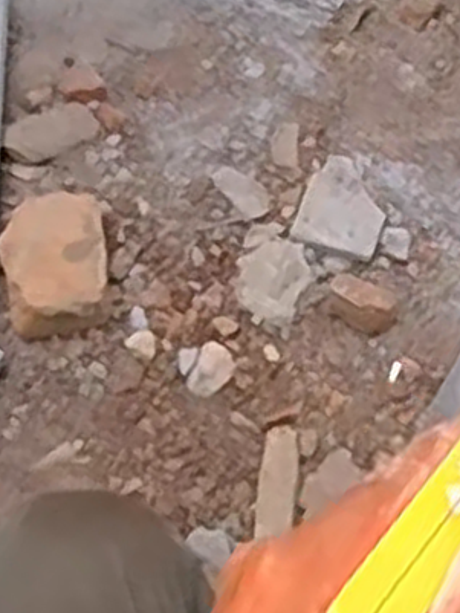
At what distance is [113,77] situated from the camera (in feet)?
3.287

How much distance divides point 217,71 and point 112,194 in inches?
6.47

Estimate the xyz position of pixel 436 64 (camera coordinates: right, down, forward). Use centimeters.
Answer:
(19.7, -23.0, 102.3)

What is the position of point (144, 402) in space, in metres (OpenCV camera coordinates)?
(-0.067, 0.074, 0.887)

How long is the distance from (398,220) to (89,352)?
286 millimetres

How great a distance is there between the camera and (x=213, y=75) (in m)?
1.007

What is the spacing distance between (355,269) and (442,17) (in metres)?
0.286

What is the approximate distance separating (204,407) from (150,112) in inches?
11.11

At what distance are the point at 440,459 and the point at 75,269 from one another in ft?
1.841

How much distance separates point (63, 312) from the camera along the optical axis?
0.867 m

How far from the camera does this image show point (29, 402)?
87.7 cm

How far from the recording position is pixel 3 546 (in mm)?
594

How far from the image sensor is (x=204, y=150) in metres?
0.977

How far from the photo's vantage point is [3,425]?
0.870 metres

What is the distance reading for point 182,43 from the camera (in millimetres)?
1018

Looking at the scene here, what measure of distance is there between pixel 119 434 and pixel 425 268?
11.39 inches

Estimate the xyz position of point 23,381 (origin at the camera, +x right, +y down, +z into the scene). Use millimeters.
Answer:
(-161, 57, 881)

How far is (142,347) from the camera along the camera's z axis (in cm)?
89.5
